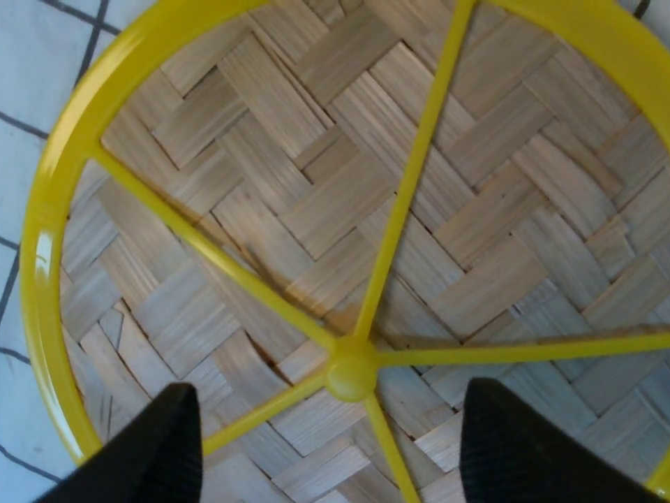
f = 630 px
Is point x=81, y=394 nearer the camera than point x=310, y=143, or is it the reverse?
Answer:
point x=310, y=143
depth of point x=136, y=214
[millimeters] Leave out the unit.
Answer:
188
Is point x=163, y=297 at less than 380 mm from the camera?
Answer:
yes
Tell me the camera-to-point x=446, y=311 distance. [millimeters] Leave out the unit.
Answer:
174
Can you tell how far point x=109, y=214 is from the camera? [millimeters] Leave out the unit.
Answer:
191
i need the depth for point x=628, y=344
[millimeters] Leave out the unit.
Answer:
177
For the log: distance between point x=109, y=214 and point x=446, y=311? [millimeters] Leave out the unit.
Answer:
104
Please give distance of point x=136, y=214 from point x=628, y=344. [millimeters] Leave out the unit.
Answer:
145
